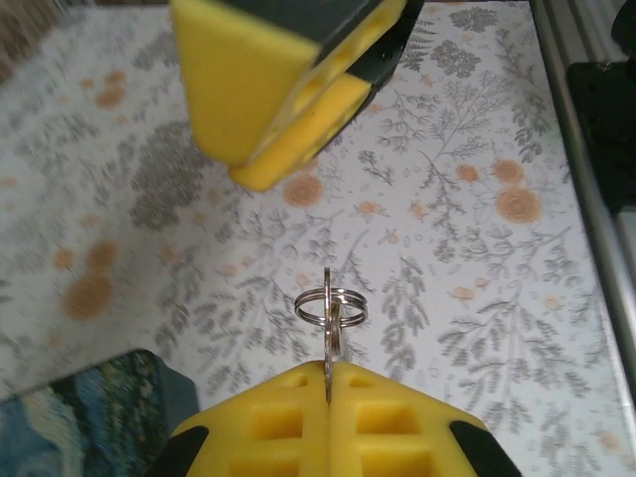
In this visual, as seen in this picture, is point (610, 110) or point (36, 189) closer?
point (610, 110)

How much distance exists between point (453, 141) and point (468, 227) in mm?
106

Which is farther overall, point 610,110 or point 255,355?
point 610,110

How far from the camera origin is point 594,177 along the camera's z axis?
36.2 cm

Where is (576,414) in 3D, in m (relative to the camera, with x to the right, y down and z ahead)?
(0.175, 0.121, 0.263)

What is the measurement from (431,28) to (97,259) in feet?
1.600

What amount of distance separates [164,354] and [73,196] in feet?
0.724

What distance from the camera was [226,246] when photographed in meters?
0.360

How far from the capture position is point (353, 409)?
0.069 metres

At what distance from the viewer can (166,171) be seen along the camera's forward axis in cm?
41.7

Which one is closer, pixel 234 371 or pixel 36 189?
pixel 234 371

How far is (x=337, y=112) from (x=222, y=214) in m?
0.257

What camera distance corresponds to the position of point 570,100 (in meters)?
0.416

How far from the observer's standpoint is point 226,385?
0.295 m

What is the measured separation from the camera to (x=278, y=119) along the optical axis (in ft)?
0.311

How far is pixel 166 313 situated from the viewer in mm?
331

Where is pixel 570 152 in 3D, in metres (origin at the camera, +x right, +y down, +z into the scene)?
(0.250, -0.087, 0.385)
